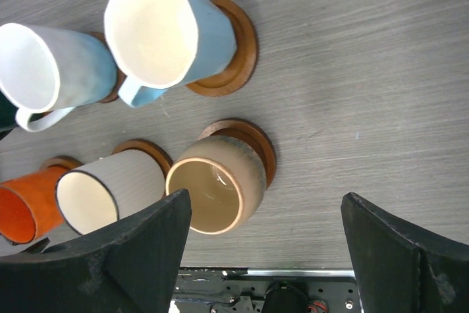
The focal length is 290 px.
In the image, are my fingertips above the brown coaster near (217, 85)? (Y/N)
N.
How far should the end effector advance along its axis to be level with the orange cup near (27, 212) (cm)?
Around 12 centimetres forward.
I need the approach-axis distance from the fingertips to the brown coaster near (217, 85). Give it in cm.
Estimated 20 centimetres.
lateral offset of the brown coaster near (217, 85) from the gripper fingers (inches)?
It comes to 2 inches left.
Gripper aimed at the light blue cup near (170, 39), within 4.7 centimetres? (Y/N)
N
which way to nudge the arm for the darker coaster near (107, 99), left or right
Pretty sure it's left.
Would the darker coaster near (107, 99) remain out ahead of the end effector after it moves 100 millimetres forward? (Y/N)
Y
